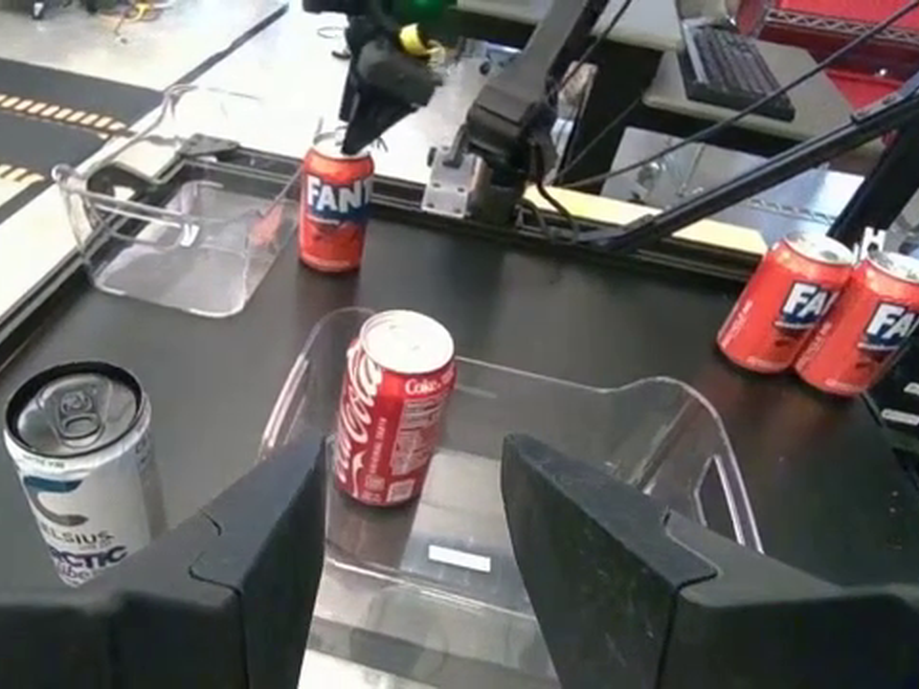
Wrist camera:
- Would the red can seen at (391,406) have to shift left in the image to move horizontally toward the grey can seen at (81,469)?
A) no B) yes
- B
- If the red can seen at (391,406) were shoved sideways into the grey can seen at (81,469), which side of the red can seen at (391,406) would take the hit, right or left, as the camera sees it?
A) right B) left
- B
